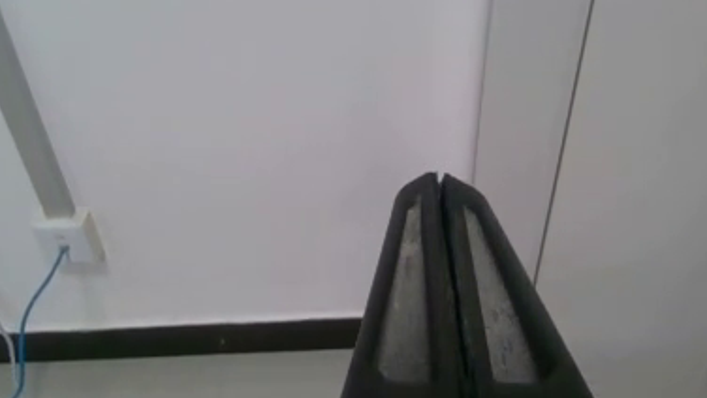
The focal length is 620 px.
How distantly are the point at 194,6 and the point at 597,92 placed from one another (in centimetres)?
41.1

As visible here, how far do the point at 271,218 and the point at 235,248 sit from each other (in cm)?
6.9

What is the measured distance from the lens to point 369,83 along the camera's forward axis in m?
0.686

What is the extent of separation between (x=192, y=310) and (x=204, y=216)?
166mm

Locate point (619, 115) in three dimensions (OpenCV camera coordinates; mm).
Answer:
(194, -61, 439)

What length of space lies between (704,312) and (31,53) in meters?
0.736

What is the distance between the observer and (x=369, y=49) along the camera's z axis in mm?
666

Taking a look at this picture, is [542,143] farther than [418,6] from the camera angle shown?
No

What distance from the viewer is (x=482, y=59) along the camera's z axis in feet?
2.214

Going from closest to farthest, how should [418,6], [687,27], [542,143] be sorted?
[687,27] < [542,143] < [418,6]

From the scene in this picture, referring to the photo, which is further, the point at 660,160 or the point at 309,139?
the point at 309,139

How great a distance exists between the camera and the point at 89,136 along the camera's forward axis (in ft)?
2.328

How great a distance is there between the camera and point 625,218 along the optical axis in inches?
19.63

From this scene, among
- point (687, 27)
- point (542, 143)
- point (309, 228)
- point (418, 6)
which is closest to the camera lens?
point (687, 27)

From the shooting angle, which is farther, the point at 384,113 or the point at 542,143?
the point at 384,113

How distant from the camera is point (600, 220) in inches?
19.60

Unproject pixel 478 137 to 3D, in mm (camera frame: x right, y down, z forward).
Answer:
(144, -71, 708)

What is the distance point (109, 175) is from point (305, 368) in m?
0.383

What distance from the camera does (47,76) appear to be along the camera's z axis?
2.196 ft

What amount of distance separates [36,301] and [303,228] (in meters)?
0.385

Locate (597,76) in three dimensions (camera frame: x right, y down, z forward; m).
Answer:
(0.168, -0.086, 0.418)

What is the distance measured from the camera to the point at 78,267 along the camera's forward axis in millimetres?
815

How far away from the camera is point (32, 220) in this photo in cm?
75.3
